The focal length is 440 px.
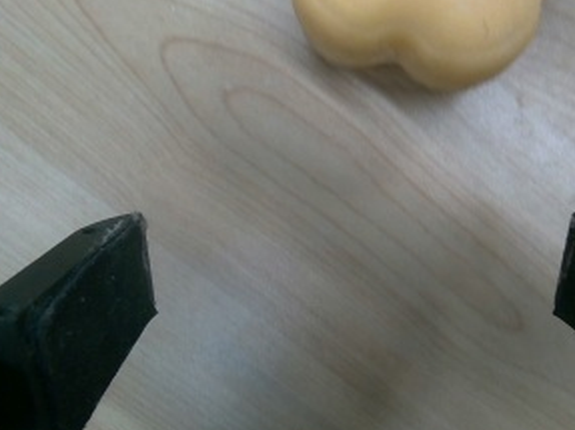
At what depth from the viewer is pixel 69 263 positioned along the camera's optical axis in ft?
0.23

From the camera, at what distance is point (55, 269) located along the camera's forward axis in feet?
0.23

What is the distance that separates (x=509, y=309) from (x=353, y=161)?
0.194ft

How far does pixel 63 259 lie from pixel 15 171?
0.08 metres

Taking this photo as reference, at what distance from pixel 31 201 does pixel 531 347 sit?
0.15m

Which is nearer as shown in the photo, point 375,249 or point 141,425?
point 375,249

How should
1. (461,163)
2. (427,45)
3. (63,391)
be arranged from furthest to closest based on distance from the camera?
(461,163) > (427,45) > (63,391)

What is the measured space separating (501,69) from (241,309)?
3.63 inches

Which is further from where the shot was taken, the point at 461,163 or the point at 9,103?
the point at 9,103

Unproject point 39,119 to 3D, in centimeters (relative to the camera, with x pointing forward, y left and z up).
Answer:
(13.0, 7.0, 2.7)

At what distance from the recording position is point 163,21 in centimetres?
12.0

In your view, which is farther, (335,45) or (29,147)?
(29,147)

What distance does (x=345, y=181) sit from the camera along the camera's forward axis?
0.385ft

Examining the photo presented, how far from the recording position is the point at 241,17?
0.381 ft

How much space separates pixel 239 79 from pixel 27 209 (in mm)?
74

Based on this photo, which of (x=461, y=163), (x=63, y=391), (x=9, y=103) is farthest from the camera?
(x=9, y=103)

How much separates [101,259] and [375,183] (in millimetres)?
70

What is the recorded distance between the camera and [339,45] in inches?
3.80

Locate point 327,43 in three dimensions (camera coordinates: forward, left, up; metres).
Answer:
(0.098, -0.009, 0.039)

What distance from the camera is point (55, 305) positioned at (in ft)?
0.21

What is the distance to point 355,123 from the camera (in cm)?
11.5

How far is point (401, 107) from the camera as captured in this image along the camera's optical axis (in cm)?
11.2

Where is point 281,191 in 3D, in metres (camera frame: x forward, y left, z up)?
(0.121, 0.001, 0.007)
